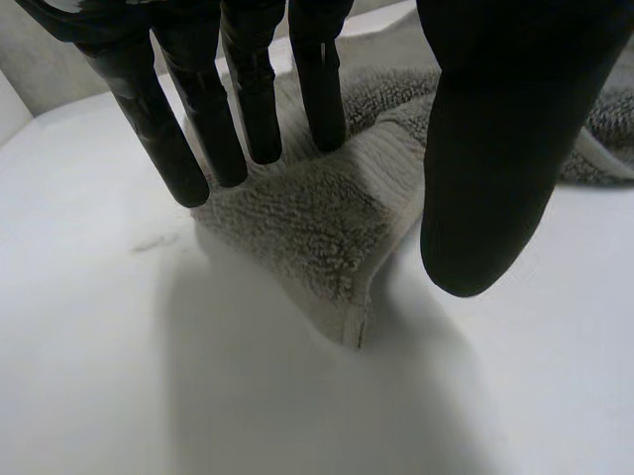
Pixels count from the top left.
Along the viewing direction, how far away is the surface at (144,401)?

roughly 0.144m

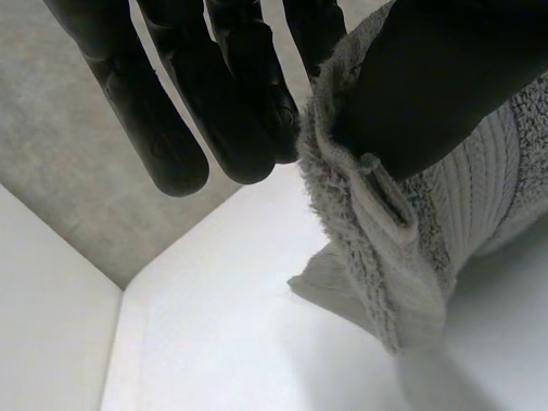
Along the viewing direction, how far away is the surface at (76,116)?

roughly 0.699m

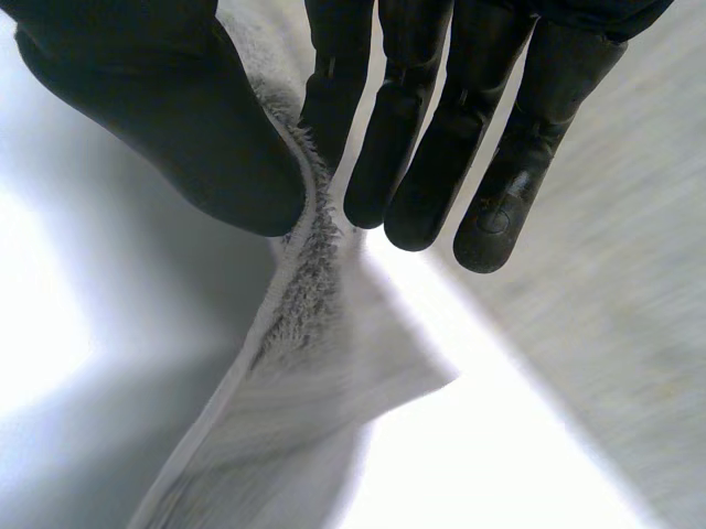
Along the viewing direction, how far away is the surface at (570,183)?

roughly 0.603m

